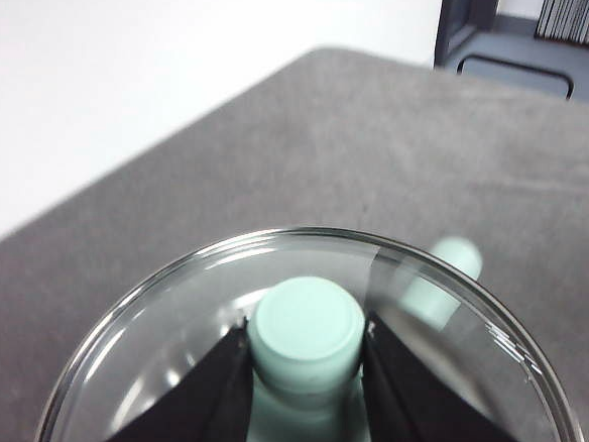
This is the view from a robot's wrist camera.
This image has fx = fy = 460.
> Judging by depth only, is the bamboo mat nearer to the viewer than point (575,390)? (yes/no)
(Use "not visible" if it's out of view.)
not visible
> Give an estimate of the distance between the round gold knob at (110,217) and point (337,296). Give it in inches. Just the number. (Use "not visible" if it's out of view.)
not visible
